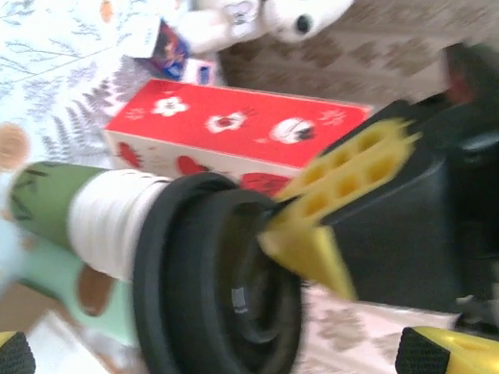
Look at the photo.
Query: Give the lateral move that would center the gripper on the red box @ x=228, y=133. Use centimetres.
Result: 1.8 centimeters right
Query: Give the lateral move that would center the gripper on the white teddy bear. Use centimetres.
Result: 7.7 centimeters right
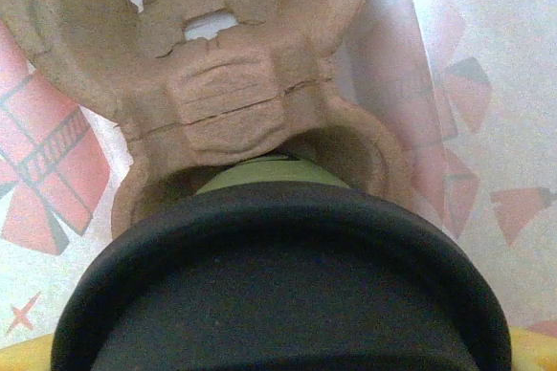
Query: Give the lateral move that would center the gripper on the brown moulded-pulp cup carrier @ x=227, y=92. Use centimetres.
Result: 1.7 centimeters left
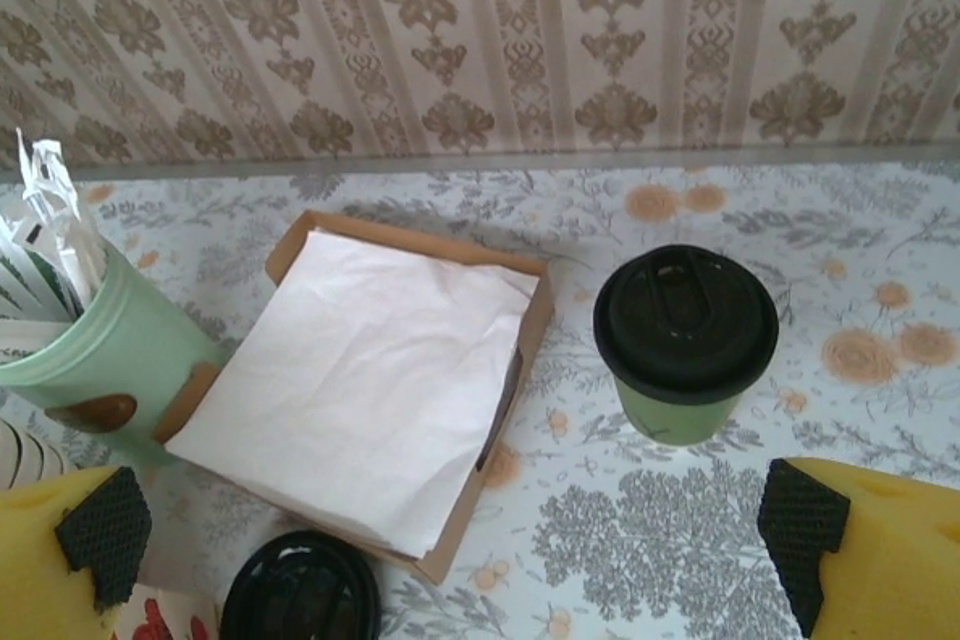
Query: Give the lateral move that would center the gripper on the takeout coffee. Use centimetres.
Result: 11.4 centimeters right
